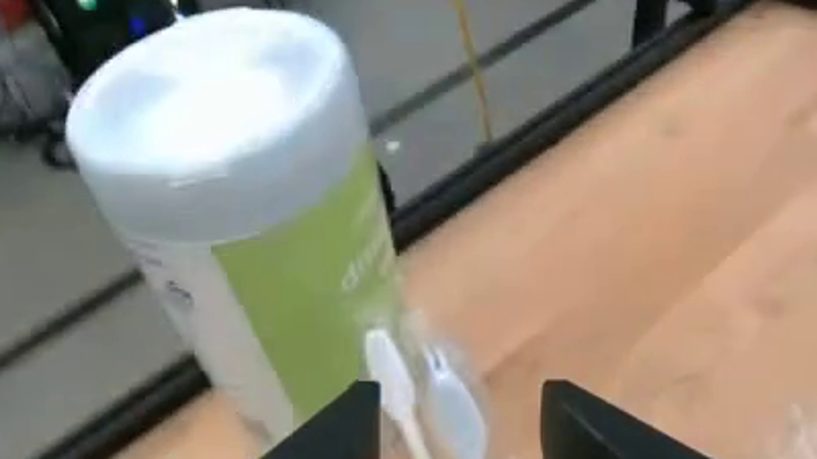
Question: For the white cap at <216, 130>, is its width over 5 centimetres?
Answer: Yes.

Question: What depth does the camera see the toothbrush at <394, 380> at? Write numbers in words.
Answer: Twenty-two centimetres.

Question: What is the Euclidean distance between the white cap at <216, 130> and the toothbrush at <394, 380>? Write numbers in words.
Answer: Ten centimetres.

